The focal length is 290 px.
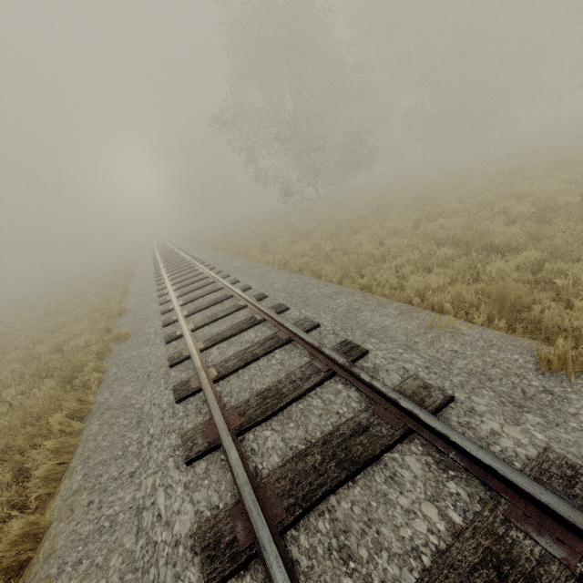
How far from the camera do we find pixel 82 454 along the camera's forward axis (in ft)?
13.2

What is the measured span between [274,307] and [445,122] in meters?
33.5

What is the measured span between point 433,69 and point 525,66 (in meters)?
7.86

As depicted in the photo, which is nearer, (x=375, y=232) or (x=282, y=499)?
(x=282, y=499)

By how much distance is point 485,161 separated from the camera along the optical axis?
19203 millimetres

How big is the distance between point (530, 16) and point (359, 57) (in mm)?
15340

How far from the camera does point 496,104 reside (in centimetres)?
2830

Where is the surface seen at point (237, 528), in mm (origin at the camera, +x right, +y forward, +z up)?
(-418, 2250, -1832)

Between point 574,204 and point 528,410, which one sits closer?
point 528,410

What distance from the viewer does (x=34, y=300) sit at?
25.5 m

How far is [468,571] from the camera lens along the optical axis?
5.45 feet

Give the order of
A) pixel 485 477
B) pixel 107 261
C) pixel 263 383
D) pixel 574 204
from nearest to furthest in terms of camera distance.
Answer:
pixel 485 477 → pixel 263 383 → pixel 574 204 → pixel 107 261

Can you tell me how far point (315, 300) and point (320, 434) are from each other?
3.77 meters

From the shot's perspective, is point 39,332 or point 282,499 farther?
point 39,332

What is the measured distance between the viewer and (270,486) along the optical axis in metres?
2.49

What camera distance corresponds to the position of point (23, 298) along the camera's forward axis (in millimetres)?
29609

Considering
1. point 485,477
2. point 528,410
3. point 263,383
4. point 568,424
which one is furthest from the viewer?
point 263,383

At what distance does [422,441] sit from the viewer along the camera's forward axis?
99.3 inches

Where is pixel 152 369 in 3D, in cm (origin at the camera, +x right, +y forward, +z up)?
(-262, 550, -147)

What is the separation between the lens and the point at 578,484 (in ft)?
6.16
